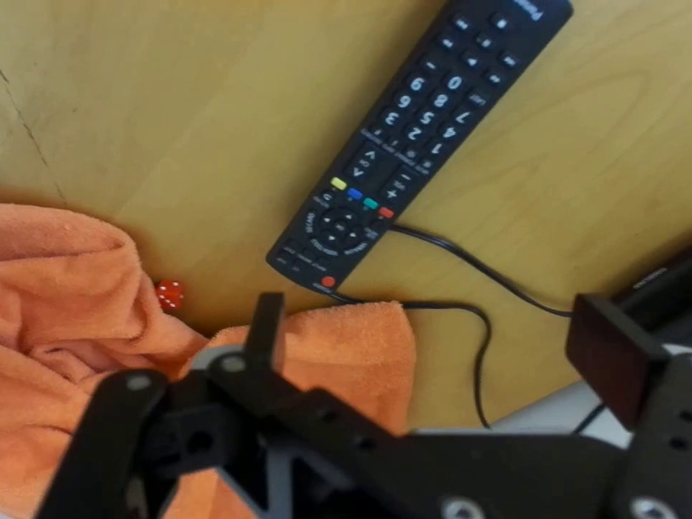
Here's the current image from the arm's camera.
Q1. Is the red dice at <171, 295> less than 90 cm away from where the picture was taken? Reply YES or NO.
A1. YES

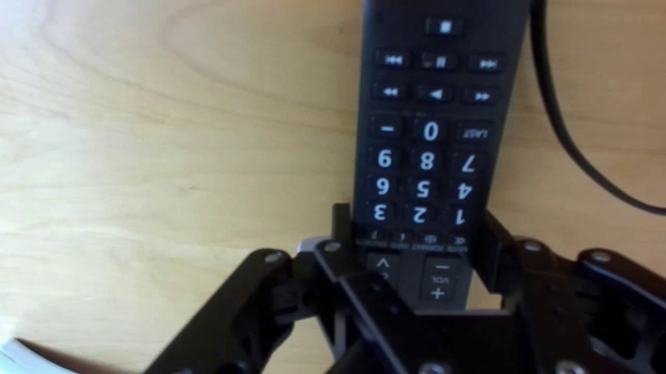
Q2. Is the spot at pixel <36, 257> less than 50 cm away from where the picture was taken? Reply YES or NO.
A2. YES

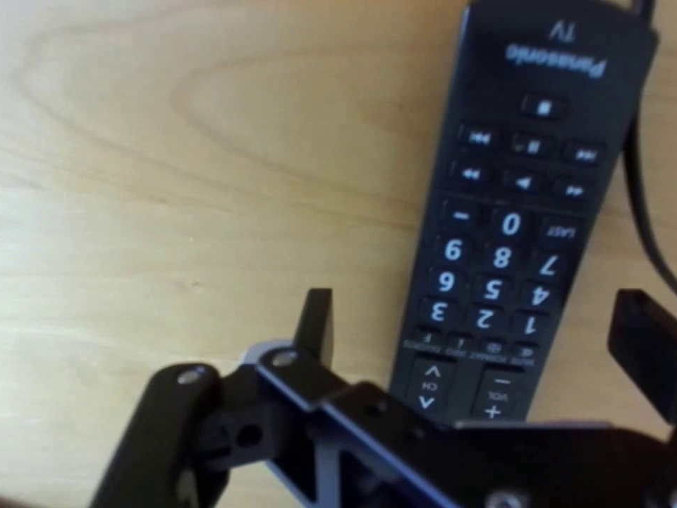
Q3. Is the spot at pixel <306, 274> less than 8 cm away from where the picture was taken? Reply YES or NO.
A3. NO

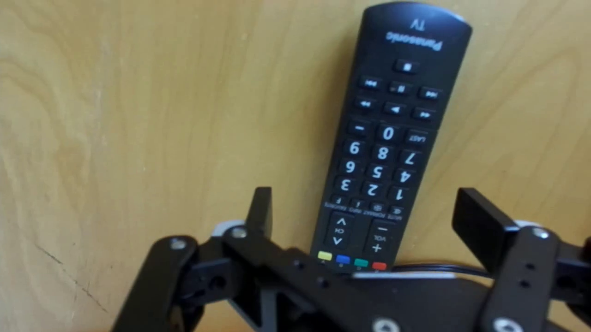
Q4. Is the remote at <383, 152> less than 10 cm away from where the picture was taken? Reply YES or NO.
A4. NO

